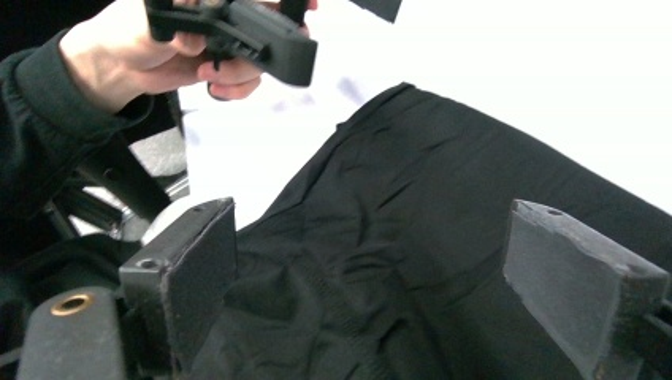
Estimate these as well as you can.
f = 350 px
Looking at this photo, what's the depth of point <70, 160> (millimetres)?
289 mm.
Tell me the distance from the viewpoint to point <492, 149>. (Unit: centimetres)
18.7 cm.
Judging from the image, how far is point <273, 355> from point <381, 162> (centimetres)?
12.2 cm.
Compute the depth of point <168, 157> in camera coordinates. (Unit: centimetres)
137.2 cm.
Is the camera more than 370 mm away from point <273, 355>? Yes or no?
No.
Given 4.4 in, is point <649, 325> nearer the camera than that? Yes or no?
Yes.
